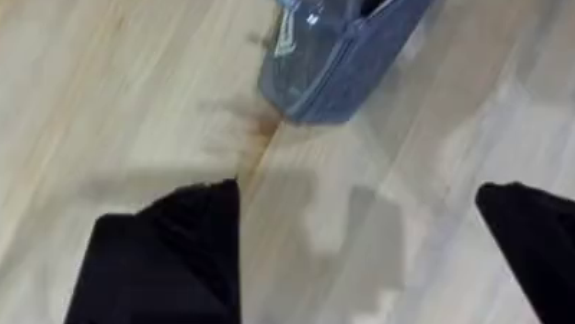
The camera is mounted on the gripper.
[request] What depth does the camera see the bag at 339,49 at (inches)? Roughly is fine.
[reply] Around 13 inches.
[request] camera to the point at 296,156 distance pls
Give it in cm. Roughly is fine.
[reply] Close to 40 centimetres.
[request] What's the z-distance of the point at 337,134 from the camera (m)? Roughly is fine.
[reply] I'd say 0.41 metres.
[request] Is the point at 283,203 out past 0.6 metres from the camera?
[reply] no
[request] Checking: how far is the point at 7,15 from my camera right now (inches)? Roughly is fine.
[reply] 15 inches or so.
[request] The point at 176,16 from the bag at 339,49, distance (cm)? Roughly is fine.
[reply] Close to 15 centimetres.
